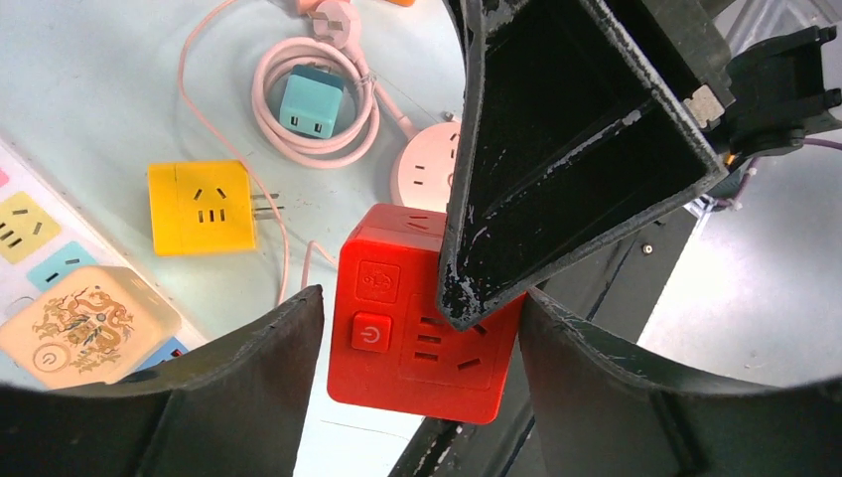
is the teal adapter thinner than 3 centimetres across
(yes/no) No
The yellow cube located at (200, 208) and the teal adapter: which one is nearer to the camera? The yellow cube
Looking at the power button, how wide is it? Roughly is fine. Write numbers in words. One centimetre
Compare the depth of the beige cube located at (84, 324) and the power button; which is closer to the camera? The power button
